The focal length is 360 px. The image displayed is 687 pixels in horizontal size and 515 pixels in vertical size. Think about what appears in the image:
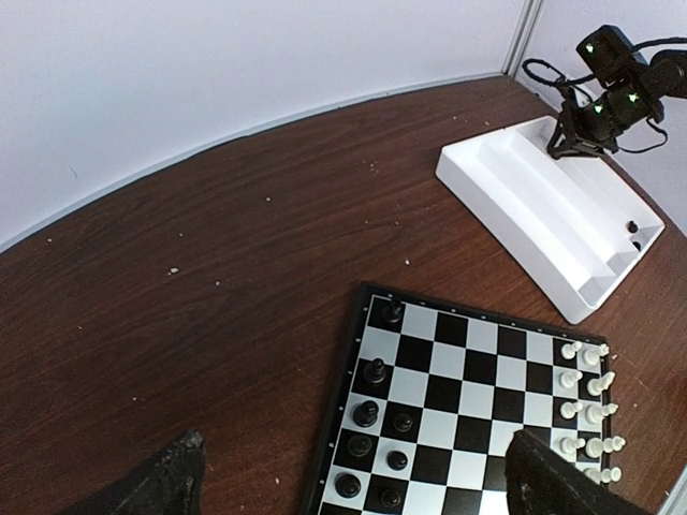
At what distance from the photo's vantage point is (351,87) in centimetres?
55.2

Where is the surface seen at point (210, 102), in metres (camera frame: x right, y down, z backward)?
(-0.196, -0.229, -0.438)

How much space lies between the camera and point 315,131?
49.6 centimetres

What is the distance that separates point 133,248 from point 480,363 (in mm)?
393

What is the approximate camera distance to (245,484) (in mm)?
254

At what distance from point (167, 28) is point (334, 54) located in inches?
9.89

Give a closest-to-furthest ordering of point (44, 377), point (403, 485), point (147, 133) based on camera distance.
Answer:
point (403, 485), point (44, 377), point (147, 133)

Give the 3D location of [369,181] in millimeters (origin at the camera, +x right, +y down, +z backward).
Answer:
(21, -109, -446)

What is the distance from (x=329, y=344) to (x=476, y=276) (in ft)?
0.58

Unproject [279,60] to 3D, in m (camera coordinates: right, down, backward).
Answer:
(-0.103, -0.294, -0.447)

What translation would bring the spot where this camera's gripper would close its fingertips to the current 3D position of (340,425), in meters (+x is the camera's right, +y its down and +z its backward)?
(-0.011, 0.074, -0.182)

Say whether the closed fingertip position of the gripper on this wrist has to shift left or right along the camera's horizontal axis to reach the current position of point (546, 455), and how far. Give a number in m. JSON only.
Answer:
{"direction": "right", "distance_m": 0.048}

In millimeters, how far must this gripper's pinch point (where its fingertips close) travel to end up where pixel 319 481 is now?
195

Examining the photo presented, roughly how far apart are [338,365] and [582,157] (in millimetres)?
474

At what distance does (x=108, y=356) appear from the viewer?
0.30 metres

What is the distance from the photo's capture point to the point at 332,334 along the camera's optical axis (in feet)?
1.10

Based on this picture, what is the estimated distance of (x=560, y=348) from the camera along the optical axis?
1.057 ft

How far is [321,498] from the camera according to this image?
0.793 feet

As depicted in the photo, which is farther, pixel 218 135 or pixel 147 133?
pixel 218 135

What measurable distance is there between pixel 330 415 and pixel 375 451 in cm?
4.7

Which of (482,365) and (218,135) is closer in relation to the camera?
(482,365)

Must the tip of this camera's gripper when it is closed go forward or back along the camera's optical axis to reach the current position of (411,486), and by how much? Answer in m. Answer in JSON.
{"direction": "forward", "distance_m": 0.157}

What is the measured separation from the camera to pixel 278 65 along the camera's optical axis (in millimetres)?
453

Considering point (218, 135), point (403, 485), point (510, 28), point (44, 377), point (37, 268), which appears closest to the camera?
point (403, 485)

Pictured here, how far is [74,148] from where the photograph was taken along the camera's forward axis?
36.0 centimetres

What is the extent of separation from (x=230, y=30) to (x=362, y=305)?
1.236 ft
